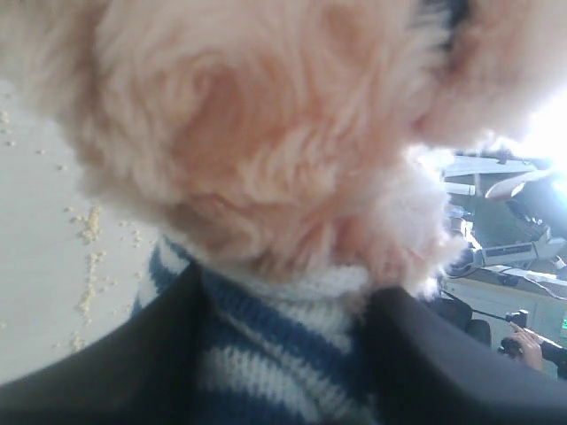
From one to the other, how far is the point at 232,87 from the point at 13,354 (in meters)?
0.140

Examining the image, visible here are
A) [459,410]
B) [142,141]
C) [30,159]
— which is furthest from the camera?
[30,159]

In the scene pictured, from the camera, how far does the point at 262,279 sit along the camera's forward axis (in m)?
0.087

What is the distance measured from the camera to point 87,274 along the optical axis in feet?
0.594

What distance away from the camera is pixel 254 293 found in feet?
0.288

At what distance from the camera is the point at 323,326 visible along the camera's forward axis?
0.287ft

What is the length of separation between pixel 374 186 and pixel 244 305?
0.035 meters

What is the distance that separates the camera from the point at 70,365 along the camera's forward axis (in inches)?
2.55

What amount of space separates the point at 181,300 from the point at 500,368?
57mm

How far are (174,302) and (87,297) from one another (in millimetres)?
116

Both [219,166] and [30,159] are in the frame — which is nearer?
[219,166]

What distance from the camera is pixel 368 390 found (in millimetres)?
92

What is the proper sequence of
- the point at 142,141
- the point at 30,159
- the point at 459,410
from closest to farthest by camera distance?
1. the point at 459,410
2. the point at 142,141
3. the point at 30,159

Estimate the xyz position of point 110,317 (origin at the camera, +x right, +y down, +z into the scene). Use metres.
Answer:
(-0.077, 0.056, 0.197)

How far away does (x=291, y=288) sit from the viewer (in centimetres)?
8.6

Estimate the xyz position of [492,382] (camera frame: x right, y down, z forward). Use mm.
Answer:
(30, 27, 63)

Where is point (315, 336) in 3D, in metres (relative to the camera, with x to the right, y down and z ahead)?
(0.007, 0.028, 0.087)

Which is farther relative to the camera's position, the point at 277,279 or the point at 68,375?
the point at 277,279

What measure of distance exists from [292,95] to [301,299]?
0.040m

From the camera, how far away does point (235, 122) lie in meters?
0.078

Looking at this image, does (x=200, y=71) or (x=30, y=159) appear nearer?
(x=200, y=71)

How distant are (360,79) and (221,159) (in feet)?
0.095

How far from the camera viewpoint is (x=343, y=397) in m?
0.089
